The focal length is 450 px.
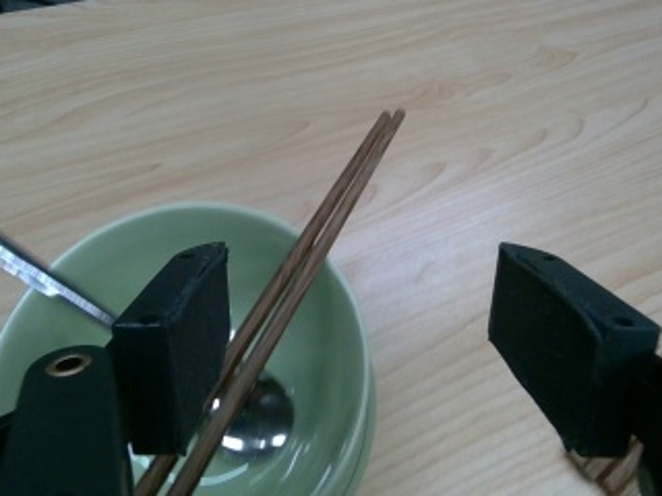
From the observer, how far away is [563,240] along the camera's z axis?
0.268 meters

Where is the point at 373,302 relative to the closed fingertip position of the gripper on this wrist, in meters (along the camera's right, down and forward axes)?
(0.016, 0.021, 0.122)

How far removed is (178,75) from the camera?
30.5 cm

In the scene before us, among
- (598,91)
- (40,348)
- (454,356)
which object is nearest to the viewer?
(40,348)

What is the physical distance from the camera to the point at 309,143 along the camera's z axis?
0.286 meters

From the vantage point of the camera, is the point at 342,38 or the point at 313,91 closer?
the point at 313,91

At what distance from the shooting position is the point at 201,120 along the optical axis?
0.287 metres

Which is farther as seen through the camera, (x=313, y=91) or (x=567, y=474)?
(x=313, y=91)

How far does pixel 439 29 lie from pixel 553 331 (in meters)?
0.340

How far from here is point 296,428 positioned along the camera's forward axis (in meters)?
0.184

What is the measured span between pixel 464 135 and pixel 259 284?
0.612 ft

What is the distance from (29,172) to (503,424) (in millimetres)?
289

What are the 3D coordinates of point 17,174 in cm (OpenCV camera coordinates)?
(-18.2, -4.3, 25.3)

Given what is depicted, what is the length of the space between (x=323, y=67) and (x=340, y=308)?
22.1 cm

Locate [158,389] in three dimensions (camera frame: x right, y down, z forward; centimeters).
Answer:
(-2.6, 2.2, 6.7)

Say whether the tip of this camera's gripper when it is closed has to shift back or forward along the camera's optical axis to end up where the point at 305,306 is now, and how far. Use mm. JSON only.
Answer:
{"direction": "forward", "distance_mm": 69}

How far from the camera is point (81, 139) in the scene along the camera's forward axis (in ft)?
0.884

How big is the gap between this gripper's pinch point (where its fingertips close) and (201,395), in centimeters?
4.9

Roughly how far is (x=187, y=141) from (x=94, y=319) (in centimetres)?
15.0

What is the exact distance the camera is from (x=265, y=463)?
17.9 centimetres

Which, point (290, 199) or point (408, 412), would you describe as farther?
point (290, 199)

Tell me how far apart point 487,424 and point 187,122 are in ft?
0.799

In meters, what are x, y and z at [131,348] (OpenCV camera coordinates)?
(-0.030, 0.015, 0.066)

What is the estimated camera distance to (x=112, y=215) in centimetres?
24.6

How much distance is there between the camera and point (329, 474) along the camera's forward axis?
5.23 inches

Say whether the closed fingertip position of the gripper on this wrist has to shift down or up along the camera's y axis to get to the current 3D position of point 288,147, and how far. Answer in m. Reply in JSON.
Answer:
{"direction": "up", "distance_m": 0.071}

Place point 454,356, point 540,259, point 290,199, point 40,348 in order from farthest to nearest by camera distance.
point 290,199, point 454,356, point 40,348, point 540,259
